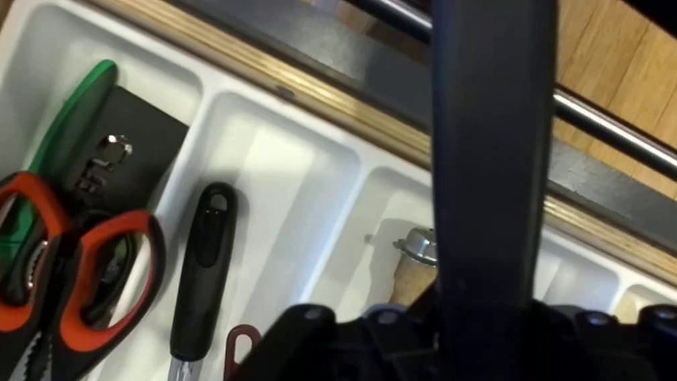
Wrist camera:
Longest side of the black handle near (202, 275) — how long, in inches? 4.5 inches
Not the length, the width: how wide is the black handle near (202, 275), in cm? 2.6 centimeters
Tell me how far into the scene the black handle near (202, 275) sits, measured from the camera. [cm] 30.6 centimeters
